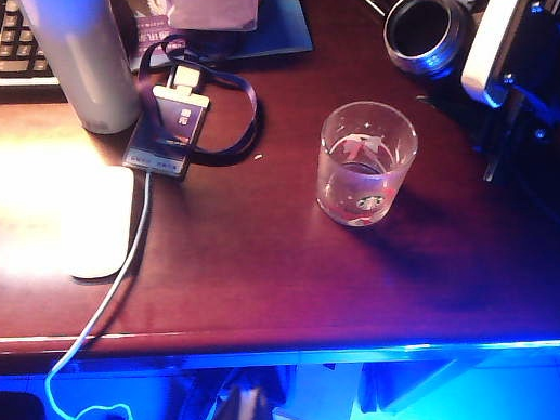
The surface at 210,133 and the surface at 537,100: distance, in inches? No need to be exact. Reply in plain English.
Measured point to point, the surface at 210,133 and the surface at 537,100 are 12 in apart.
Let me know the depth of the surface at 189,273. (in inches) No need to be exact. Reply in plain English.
The depth of the surface at 189,273 is 17 in.
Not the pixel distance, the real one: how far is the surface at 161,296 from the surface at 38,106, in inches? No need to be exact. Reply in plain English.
The Euclidean distance from the surface at 161,296 to the surface at 38,106 measures 10 in.
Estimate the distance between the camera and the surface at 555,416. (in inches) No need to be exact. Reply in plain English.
The distance from the camera to the surface at 555,416 is 45 in.
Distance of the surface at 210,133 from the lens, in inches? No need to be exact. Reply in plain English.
Relative to the camera, the surface at 210,133 sits at a depth of 20 in.
